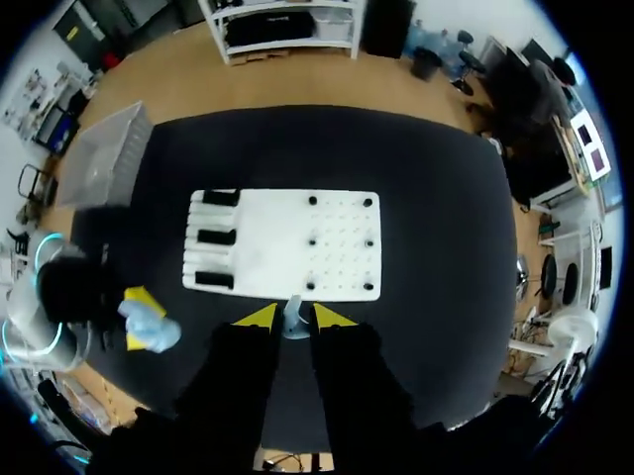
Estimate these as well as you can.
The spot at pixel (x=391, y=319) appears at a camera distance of 272 mm.
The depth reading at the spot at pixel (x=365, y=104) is 1204 mm.
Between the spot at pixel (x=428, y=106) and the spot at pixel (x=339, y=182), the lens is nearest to the spot at pixel (x=339, y=182).
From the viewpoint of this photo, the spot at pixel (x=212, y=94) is 1289 mm away.
